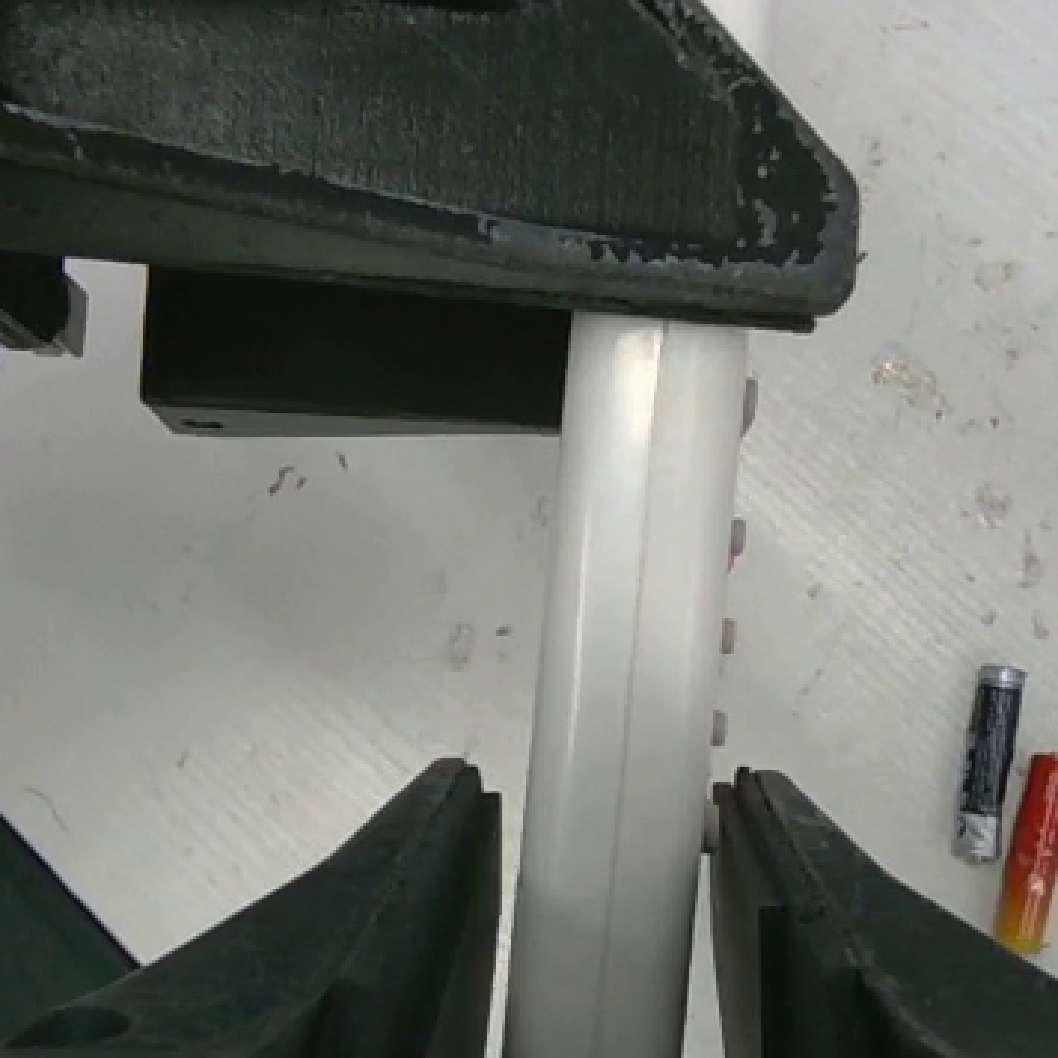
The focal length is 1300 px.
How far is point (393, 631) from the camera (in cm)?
31.1
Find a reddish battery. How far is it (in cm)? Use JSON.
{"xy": [1032, 860], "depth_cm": 27.6}
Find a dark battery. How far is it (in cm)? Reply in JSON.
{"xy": [1000, 682], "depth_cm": 28.3}
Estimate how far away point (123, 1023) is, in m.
0.073
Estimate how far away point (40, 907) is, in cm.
31.4
